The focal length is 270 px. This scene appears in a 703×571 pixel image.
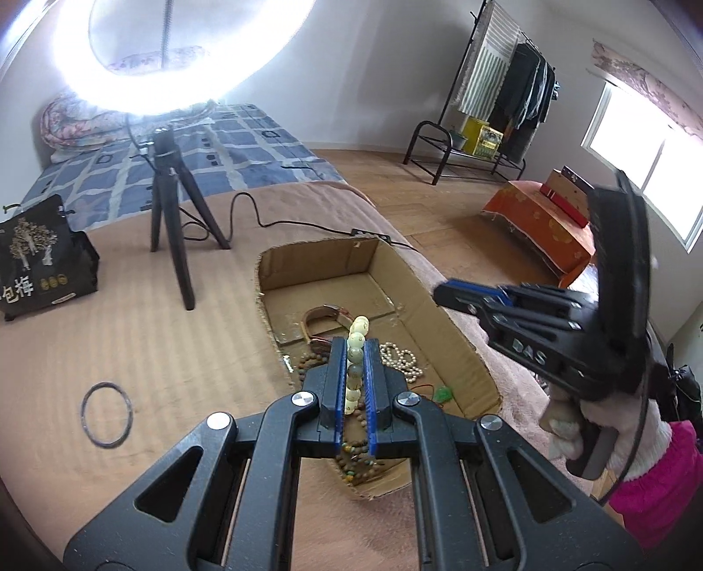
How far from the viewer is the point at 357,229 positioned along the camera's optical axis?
0.456 m

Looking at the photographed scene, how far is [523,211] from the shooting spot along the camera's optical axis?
1290 millimetres

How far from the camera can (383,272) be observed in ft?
1.164

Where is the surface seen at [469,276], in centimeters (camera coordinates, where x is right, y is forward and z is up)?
(47.6, 103.4, 0.4)

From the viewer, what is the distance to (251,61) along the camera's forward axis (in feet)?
0.548

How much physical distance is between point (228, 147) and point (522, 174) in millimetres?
2896

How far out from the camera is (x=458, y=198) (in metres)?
1.644

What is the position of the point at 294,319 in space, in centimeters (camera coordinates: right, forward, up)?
(-6.6, 29.7, -4.6)

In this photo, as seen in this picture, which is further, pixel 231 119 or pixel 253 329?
pixel 231 119

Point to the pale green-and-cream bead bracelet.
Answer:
(355,347)

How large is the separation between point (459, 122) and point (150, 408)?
2310mm

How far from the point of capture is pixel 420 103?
5.728 feet

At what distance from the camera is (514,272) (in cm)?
117.2

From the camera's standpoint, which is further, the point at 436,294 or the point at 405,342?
the point at 405,342

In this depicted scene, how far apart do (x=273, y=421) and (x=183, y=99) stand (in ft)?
0.852

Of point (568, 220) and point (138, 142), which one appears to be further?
point (568, 220)

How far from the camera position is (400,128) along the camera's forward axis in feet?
6.072

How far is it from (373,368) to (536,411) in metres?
0.347
